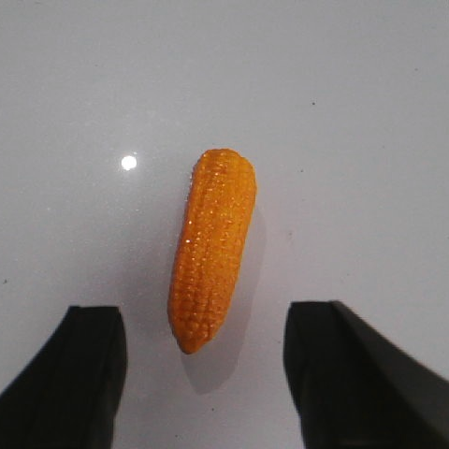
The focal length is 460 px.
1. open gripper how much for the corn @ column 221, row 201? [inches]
1.5 inches
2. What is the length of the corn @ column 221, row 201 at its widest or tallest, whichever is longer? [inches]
5.2 inches
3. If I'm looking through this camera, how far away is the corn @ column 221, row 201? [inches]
11.5 inches
